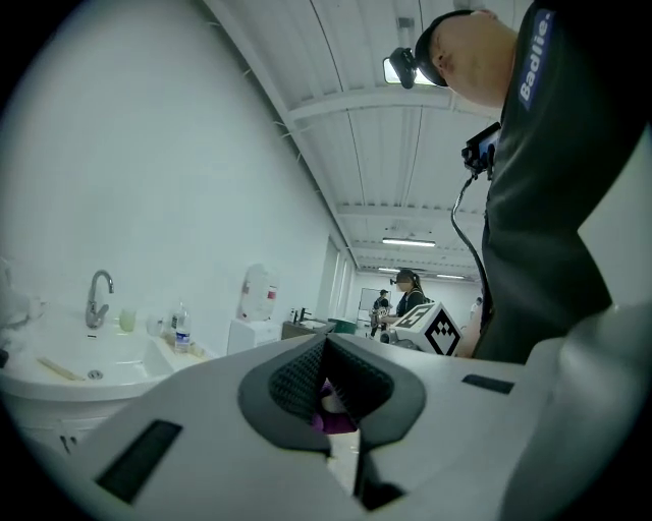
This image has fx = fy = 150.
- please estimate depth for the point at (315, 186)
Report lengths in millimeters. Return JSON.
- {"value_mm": 2327}
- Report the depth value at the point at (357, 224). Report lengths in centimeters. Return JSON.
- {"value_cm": 344.0}
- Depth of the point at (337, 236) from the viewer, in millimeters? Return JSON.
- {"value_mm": 3617}
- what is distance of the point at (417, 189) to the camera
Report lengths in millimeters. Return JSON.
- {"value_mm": 2124}
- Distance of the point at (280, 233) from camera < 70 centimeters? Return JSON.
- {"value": false}
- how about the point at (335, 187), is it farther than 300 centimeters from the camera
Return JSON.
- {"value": false}
